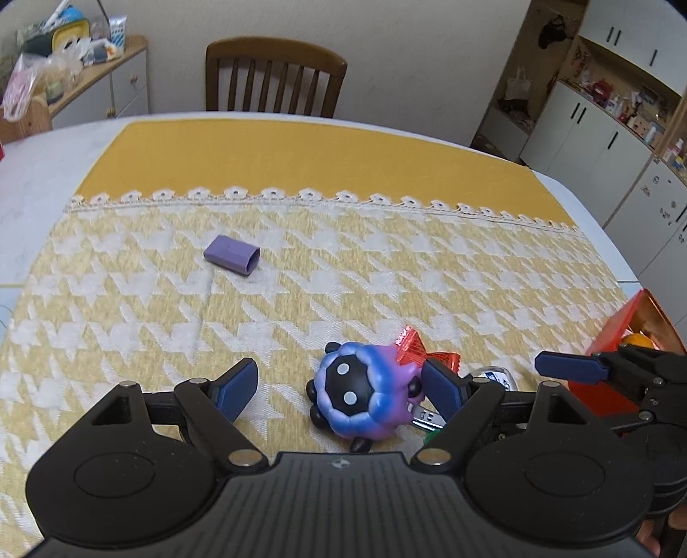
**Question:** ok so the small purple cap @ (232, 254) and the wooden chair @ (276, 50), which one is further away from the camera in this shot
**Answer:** The wooden chair

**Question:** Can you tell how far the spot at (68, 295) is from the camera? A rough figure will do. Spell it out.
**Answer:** Seventeen centimetres

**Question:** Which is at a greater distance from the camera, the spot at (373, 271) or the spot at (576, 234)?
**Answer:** The spot at (576, 234)

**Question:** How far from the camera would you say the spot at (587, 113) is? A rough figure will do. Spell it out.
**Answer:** One hundred forty-nine centimetres

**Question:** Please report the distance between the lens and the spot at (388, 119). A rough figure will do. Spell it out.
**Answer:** One hundred eight centimetres

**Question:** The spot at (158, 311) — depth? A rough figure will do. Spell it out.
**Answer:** Nineteen centimetres

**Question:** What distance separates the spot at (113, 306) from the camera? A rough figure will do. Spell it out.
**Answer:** Eighteen centimetres

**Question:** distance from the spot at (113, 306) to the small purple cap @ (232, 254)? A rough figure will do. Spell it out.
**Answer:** Nine centimetres

